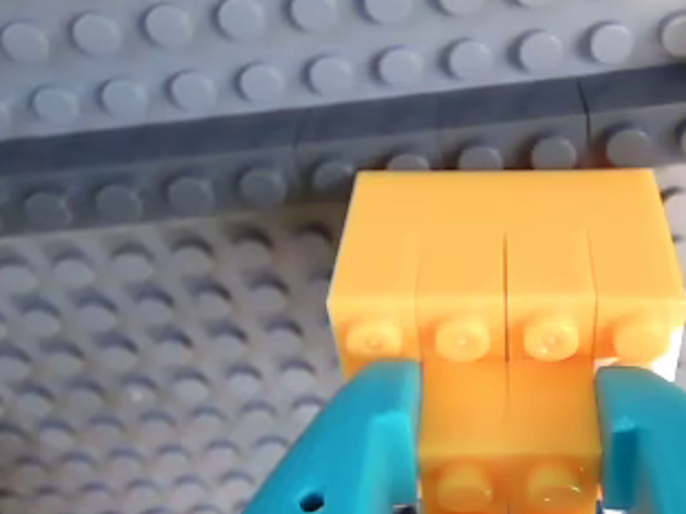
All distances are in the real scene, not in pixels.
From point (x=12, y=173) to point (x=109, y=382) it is 1.6 inches.
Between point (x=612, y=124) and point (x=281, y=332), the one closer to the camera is point (x=612, y=124).
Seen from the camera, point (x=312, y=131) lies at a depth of 3.2 inches.
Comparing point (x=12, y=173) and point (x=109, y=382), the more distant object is point (x=109, y=382).
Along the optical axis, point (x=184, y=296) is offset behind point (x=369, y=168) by 1.0 inches.
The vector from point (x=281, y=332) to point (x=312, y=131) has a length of 1.4 inches.
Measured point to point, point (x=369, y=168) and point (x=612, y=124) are 1.0 inches apart.
